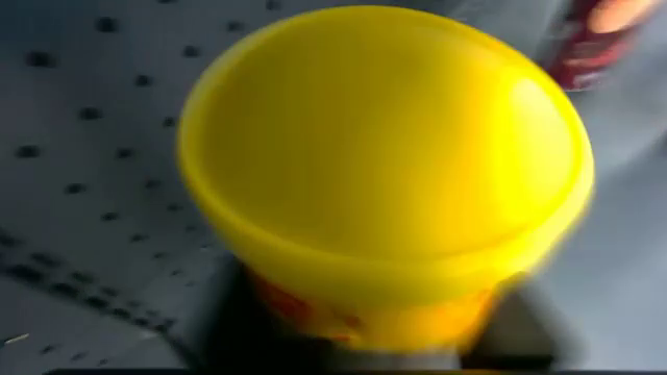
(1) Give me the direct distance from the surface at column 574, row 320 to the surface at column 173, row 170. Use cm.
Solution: Just about 26.8 cm.
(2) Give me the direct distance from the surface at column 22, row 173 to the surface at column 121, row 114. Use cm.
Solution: Just about 4.4 cm.
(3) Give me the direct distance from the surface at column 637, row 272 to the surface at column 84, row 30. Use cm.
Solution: Just about 34.7 cm.
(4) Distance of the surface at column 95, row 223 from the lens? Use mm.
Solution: It's 176 mm away.
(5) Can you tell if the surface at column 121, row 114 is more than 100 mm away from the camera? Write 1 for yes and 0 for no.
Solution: 1
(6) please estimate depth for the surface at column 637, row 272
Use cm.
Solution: Its depth is about 24.0 cm.
